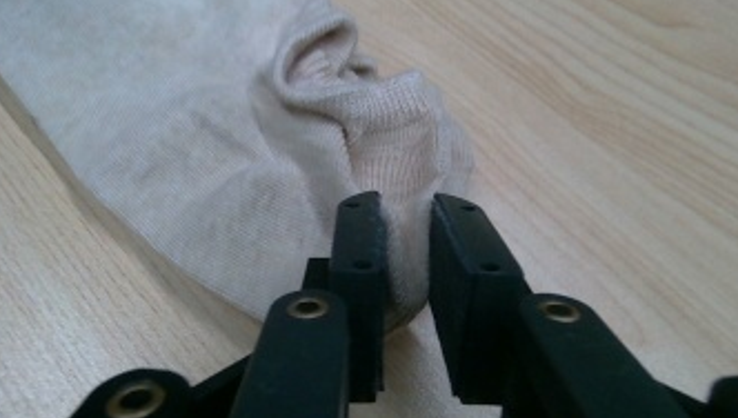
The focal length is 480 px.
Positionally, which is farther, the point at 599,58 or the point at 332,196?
the point at 599,58

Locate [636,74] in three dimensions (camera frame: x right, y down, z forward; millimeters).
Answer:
(96, -48, 174)

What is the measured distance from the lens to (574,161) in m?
0.150

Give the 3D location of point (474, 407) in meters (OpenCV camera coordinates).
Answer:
(0.024, 0.046, 0.110)

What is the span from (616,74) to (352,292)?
0.147 m

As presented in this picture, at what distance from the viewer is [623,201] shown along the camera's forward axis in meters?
0.144

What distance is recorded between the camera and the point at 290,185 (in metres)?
0.114

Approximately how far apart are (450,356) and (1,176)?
0.413 feet

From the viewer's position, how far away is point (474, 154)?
0.148 metres

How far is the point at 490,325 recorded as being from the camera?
2.91 inches

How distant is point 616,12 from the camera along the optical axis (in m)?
0.192

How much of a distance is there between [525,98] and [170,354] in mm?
131

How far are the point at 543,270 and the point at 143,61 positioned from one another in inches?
5.06

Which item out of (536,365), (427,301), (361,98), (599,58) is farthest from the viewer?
(599,58)

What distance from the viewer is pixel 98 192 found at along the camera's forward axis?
11.5cm

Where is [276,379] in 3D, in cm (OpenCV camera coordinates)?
(-1.1, 2.0, 5.5)

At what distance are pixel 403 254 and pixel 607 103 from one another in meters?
0.106

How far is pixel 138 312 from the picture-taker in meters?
0.114

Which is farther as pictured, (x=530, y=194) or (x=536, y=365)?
(x=530, y=194)

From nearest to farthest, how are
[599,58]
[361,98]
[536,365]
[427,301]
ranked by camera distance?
[536,365], [427,301], [361,98], [599,58]

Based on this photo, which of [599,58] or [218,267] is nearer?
[218,267]

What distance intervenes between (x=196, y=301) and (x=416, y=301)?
0.167ft

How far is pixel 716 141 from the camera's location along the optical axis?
16.1 cm
